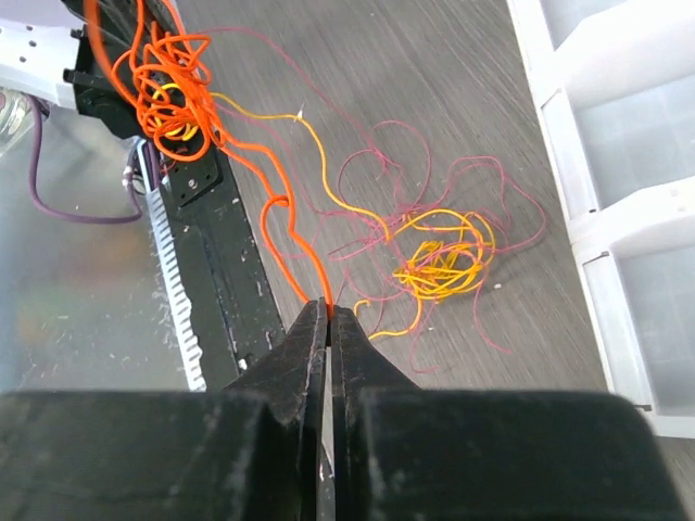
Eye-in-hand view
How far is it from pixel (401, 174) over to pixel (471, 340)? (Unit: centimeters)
Just about 16.1 centimeters.
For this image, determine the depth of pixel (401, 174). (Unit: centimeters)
The depth is 42.7 centimeters.
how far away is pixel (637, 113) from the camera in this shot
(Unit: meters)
Roughly 0.343 meters from the viewpoint.
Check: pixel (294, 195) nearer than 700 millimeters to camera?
Yes
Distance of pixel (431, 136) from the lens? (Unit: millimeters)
Roughly 421 millimeters from the viewpoint.
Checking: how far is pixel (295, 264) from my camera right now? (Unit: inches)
It's roughly 18.0 inches from the lens.
